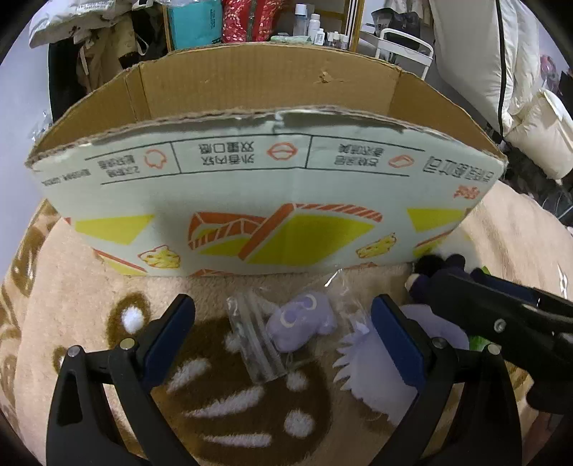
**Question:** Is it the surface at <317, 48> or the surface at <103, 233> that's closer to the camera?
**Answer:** The surface at <103, 233>, it seems.

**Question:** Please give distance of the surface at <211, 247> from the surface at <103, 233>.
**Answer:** Straight line: 6.0 cm.

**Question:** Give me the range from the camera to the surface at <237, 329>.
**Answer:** The depth is 12.3 cm.

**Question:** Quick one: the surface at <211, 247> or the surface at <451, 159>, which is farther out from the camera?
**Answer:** It would be the surface at <211, 247>.

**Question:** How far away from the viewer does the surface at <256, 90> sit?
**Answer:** Roughly 16.2 cm.

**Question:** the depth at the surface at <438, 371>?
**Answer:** 5.0 cm or so.

